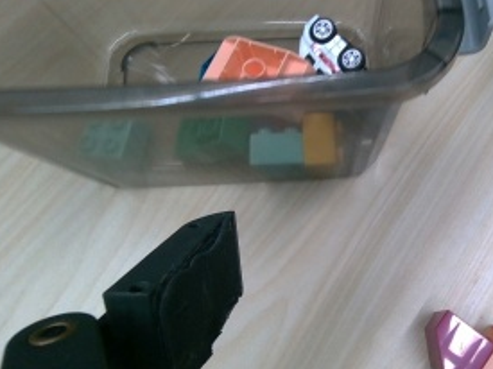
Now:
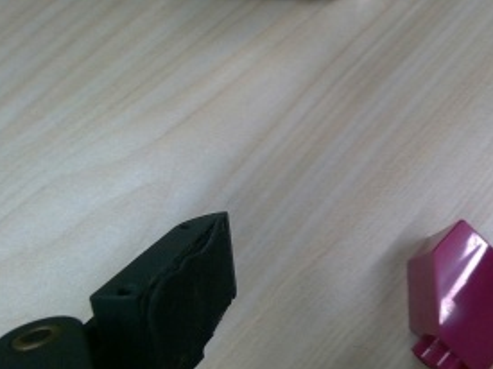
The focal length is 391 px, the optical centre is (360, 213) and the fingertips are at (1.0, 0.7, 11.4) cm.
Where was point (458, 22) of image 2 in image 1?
[437, 173]
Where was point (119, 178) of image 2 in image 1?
[260, 300]
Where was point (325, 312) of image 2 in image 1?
[382, 361]
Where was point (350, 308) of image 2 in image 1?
[396, 359]
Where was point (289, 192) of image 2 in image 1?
[353, 295]
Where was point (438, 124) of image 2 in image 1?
[432, 242]
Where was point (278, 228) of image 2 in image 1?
[350, 318]
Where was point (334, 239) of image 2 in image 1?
[382, 319]
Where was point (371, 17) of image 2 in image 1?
[384, 180]
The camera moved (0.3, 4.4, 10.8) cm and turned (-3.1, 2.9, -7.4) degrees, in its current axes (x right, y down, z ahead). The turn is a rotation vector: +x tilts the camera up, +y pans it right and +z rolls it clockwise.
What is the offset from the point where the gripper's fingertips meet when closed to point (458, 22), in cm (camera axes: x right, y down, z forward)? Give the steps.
In image 1: (437, 173)
Lens distortion: small
With the camera's turn undone = (437, 173) rotated by (3.1, -2.9, 7.4) degrees = (423, 161)
Parallax in y = 161 - 22 = 139 px
Pixels from centre = 161 - 213 = -52 px
Depth = (focal length × move down - pixels from centre × move ahead) / parallax = (391 × 4.4 - (-52) × 10.8) / 139 = (1720.4 - (-561.6)) / 139 = 2282 / 139 = 16.4 cm
Right of the camera = (x - centre x) × depth / focal length = (458 - 360) × 16.4 / 391 = 4.1 cm
Down from the camera = (y - centre y) × depth / focal length = (22 - 213) × 16.4 / 391 = -8.0 cm
Offset = (right, down, depth) - fingertips = (4.1, -8.0, 16.4) - (1.0, 0.7, 11.4) = (3.1, -8.7, 5.0) cm
Between the fingers? no
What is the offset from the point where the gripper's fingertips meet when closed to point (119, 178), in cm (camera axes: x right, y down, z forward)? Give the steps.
In image 1: (260, 300)
Lens distortion: small
With the camera's turn undone = (260, 300) rotated by (3.1, -2.9, 7.4) degrees = (231, 264)
Parallax in x = 231 - 119 = 112 px
Pixels from centre = 231 - 360 = -129 px
Depth = (focal length × move right - pixels from centre × move ahead) / parallax = (391 × 0.3 - (-129) × 10.8) / 112 = (117.3 - (-1393.2)) / 112 = 1510.5 / 112 = 13.5 cm
Right of the camera = (x - centre x) × depth / focal length = (119 - 360) × 13.5 / 391 = -8.3 cm
Down from the camera = (y - centre y) × depth / focal length = (178 - 213) × 13.5 / 391 = -1.2 cm
Offset = (right, down, depth) - fingertips = (-8.3, -1.2, 13.5) - (1.0, 0.7, 11.4) = (-9.3, -1.9, 2.1) cm
Between the fingers? no
